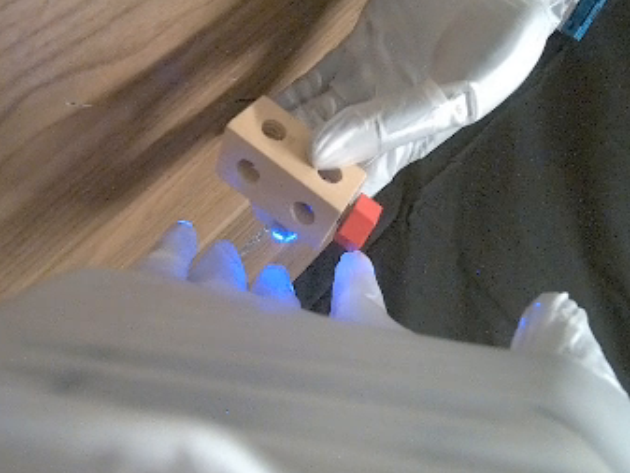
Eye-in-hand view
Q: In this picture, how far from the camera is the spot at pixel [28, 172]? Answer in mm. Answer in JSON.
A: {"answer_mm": 203}
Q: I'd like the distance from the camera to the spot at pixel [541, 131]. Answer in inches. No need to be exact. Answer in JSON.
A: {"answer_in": 31}
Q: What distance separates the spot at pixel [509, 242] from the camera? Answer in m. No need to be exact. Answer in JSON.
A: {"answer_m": 0.74}
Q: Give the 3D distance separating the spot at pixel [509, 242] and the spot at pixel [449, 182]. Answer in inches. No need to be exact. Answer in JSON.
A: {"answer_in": 6}
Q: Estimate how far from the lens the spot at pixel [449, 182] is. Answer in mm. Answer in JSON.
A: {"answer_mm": 776}
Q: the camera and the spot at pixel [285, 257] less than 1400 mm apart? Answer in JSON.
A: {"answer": true}
